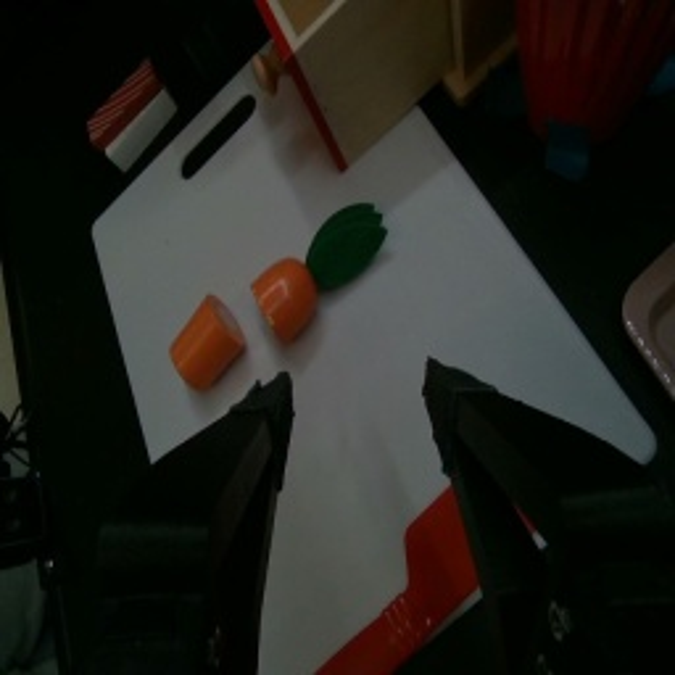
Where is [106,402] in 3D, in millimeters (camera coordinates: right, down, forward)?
(-176, 38, 311)

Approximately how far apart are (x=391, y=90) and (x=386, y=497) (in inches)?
7.32

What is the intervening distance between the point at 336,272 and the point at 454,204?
8.1 cm

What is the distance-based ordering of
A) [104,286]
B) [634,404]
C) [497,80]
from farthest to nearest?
[104,286], [497,80], [634,404]

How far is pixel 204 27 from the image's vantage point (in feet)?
1.20

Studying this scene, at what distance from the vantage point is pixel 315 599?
23.1 cm

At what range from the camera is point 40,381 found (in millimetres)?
339

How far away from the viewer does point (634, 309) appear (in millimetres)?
207

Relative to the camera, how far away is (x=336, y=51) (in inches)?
8.81

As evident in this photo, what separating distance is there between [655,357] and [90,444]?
1.181 feet

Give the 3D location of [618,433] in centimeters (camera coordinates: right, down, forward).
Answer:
(13.8, 3.7, 20.3)

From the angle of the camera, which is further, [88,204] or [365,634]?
[88,204]

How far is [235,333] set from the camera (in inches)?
10.65

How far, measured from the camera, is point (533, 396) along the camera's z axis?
0.22 m

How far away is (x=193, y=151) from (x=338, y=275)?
16.2 centimetres

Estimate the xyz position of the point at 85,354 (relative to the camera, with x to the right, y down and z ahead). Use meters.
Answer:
(-0.203, 0.012, 0.329)

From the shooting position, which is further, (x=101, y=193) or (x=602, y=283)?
(x=101, y=193)

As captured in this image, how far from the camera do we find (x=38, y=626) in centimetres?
54.3

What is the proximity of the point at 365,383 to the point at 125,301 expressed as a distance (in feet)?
0.67

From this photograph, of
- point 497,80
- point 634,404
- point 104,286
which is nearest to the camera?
point 634,404

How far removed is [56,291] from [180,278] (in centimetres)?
13.2

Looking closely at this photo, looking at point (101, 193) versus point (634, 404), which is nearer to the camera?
point (634, 404)

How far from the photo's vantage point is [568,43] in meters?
0.18
